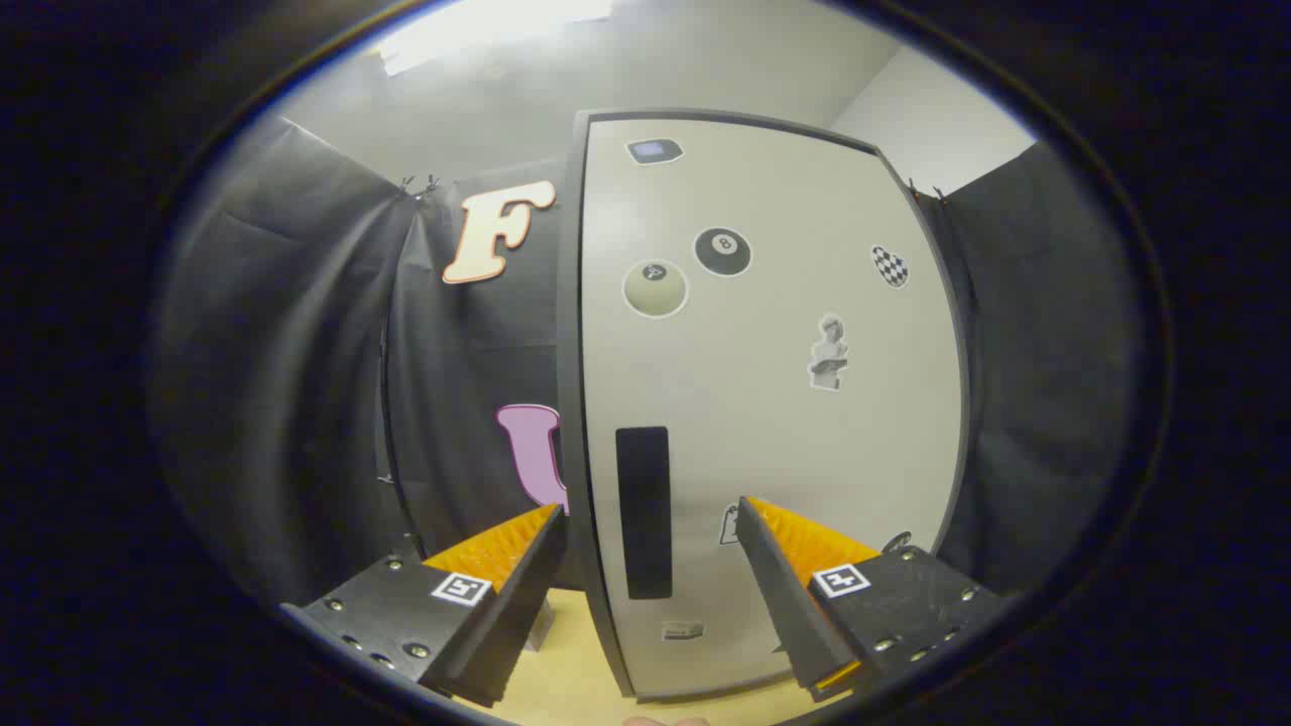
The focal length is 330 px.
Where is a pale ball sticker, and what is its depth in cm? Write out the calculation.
Pixel: (656, 288)
Endpoints: (624, 283), (685, 295)
Size in the image = sqrt((685 - 624)^2 + (295 - 283)^2) = 62 px
Actual size: about 3.5 cm
Depth = focal length * actual size / size in the image = 330 * 3.5 / 62 = 18.6 cm
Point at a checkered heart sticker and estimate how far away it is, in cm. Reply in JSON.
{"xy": [890, 267], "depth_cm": 18.7}
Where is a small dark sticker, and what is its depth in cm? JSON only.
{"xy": [656, 151], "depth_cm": 18.8}
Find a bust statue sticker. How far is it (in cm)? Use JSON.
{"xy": [829, 351], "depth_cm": 17.9}
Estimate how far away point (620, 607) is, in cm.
15.3
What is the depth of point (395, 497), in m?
0.475
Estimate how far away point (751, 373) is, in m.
0.175
